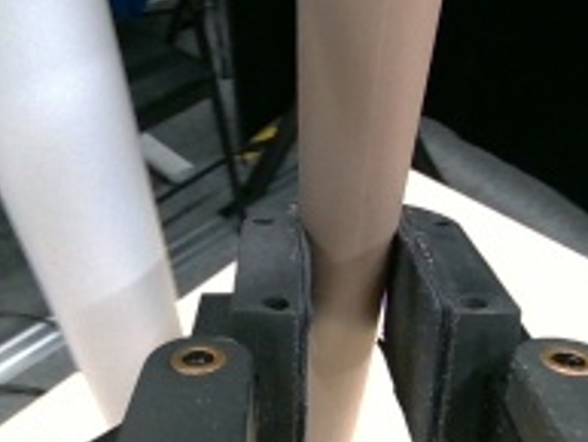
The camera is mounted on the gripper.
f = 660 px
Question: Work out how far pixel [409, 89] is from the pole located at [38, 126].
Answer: About 4.5 centimeters

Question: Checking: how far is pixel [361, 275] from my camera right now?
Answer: About 10.2 centimeters

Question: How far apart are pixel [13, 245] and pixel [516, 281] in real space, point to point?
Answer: About 126.8 centimeters

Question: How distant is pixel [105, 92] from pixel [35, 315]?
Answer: About 137.1 centimeters

